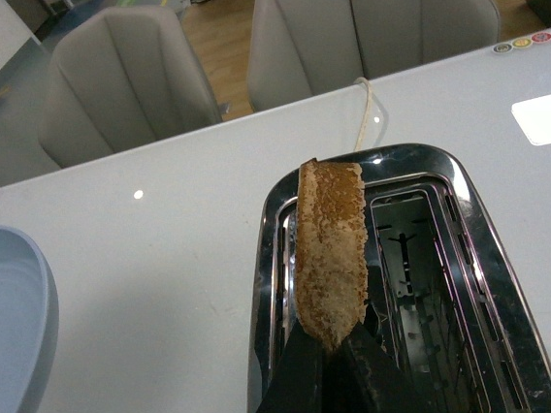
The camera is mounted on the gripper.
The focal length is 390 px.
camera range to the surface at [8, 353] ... 21.1 centimetres
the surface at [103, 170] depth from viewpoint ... 77.4 centimetres
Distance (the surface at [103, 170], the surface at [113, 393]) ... 46.3 centimetres
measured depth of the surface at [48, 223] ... 71.8 centimetres
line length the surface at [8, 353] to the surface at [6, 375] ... 1.3 centimetres
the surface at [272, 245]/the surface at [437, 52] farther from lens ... The surface at [437, 52]
